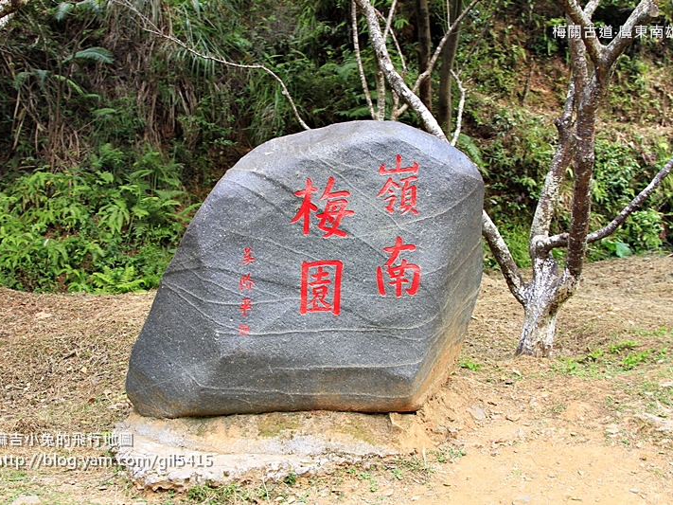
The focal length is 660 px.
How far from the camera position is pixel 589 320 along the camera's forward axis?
579cm

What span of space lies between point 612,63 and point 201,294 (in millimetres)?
2639

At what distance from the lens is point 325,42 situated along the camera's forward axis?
9.39 m

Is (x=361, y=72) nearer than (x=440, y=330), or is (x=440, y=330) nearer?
(x=440, y=330)

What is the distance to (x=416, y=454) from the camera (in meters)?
3.57

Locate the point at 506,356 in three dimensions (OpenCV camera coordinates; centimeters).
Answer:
(130, 79, 505)

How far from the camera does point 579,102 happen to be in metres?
4.13

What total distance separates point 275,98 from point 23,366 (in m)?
4.61

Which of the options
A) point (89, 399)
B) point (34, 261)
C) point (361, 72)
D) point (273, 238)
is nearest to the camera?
point (273, 238)

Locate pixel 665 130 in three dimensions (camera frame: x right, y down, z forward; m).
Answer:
(4.88, -1.81, 9.89)

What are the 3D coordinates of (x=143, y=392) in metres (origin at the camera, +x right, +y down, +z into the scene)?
(-1.07, 0.77, 3.64)

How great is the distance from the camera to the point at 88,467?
3.63 metres

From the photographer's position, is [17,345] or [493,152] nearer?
[17,345]

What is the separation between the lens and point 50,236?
7.47 m

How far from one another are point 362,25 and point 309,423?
6.70 metres

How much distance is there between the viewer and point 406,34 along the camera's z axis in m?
9.66

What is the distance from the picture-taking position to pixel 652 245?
8694mm

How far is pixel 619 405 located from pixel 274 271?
2.16 metres

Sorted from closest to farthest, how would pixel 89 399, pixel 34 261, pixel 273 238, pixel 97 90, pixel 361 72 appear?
pixel 273 238, pixel 89 399, pixel 361 72, pixel 34 261, pixel 97 90

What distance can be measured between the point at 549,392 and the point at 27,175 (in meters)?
6.51

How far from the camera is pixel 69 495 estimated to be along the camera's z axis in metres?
3.28

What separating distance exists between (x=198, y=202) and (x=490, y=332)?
14.0 feet

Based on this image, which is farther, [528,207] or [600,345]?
[528,207]
